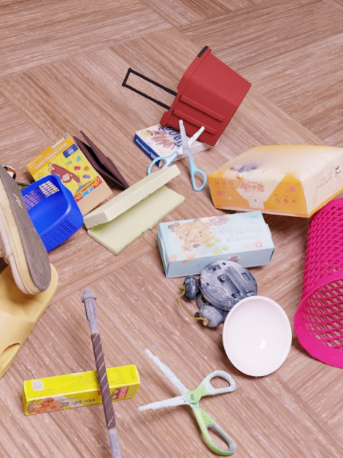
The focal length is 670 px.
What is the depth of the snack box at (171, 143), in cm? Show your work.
Edges: (139, 149), (212, 146)
Actual size ≈ 13.8 cm
Size in pixels = √((212 − 139)² + (149 − 146)²) = 73 px
Distance from the camera = focal length × actual size / size in pixels = 670 × 13.8 / 73 = 126.7 cm
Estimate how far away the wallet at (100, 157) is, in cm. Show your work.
Edges: (76, 136), (125, 189)
Actual size ≈ 12.2 cm
Size in pixels = √((125 − 76)² + (189 − 136)²) = 72 px
Distance from the camera = focal length × actual size / size in pixels = 670 × 12.2 / 72 = 113.5 cm
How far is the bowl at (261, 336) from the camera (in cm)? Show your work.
Edges: (257, 295), (257, 377)
Actual size ≈ 11.6 cm
Size in pixels = 377 − 295 = 82 px
Distance from the camera = focal length × actual size / size in pixels = 670 × 11.6 / 82 = 94.8 cm
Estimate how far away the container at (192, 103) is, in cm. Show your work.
Edges: (128, 68), (215, 144)
Actual size ≈ 21.2 cm
Size in pixels = √((215 − 128)² + (144 − 68)²) = 116 px
Distance from the camera = focal length × actual size / size in pixels = 670 × 21.2 / 116 = 122.4 cm
